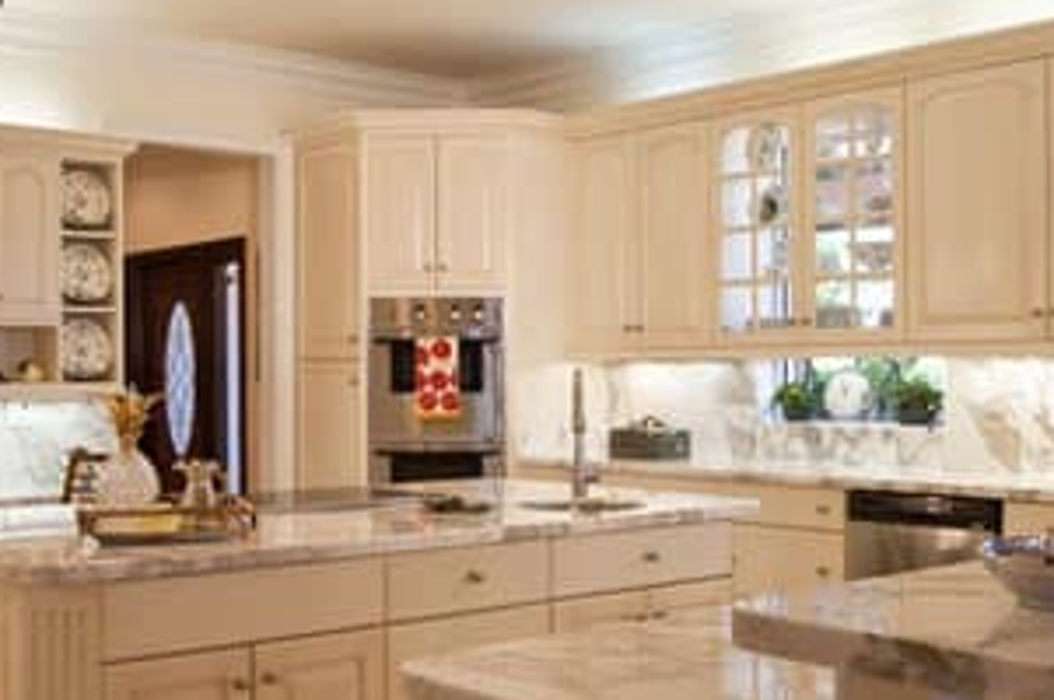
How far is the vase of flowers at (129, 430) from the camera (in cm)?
345.5
